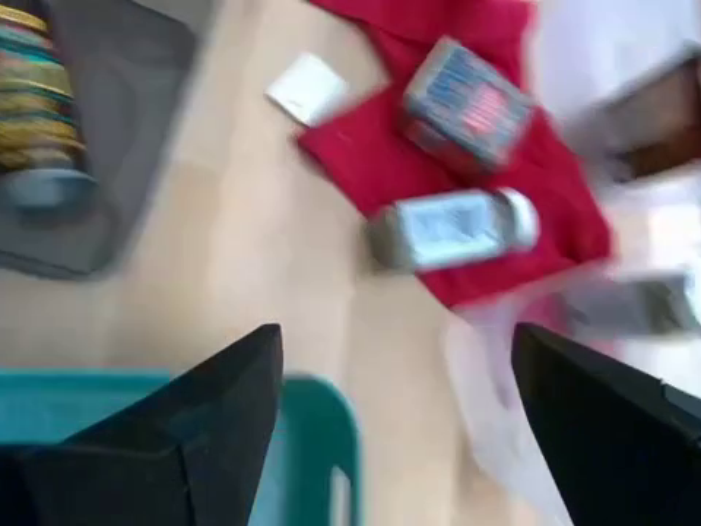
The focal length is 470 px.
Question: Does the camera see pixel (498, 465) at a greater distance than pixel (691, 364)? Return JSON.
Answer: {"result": false}

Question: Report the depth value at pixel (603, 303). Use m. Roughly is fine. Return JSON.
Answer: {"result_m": 0.33}

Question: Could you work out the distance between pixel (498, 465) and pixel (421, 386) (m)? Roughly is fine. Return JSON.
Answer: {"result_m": 0.08}

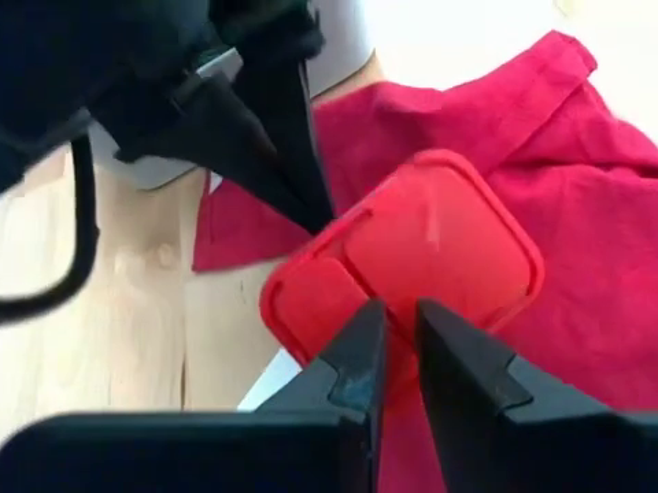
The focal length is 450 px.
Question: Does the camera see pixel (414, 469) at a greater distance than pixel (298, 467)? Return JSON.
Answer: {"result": true}

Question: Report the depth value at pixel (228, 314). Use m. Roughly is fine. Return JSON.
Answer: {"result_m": 0.22}

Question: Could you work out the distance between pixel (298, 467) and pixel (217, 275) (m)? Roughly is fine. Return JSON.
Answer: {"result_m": 0.21}

